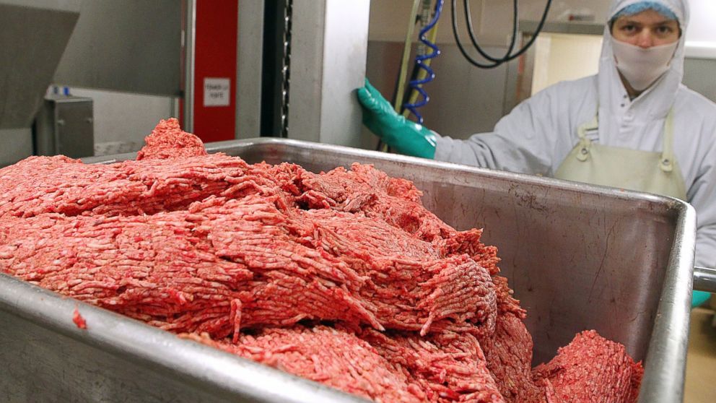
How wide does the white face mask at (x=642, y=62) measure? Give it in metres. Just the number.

0.140

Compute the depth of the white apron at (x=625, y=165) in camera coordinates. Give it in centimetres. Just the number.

220.4

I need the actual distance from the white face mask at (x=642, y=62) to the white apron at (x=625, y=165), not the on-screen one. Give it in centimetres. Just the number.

26.7

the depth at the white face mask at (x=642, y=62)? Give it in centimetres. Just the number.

217.0

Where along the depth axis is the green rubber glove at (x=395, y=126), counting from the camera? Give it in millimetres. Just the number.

2109

